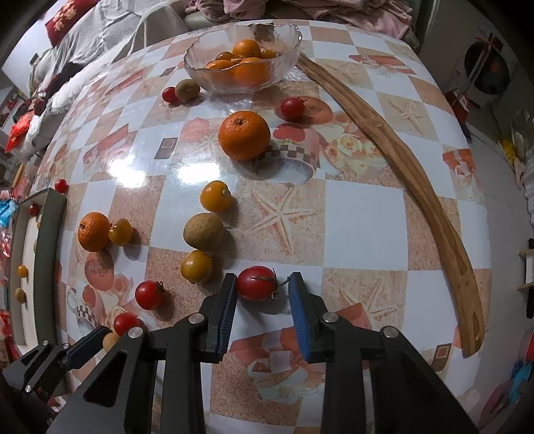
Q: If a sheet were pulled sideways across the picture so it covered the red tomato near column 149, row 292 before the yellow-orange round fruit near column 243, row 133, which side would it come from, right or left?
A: Left
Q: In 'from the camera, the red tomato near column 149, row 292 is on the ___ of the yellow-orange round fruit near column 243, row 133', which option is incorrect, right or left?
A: Right
